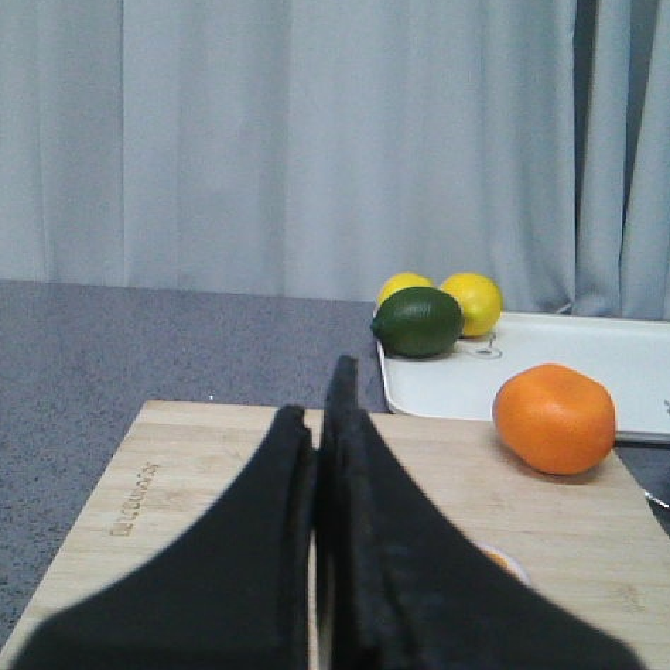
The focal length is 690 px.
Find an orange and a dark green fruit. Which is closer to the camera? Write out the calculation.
Orange: at (556, 416), depth ≈ 42.3 cm
Dark green fruit: at (417, 324), depth ≈ 62.1 cm
Comparison: 42.3 < 62.1
Answer: orange
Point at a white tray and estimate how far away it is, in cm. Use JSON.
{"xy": [665, 393], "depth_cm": 61.1}
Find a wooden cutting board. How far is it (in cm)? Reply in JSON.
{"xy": [590, 543], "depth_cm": 37.9}
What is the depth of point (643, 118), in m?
0.762
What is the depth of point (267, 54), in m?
0.743
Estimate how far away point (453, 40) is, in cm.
73.5
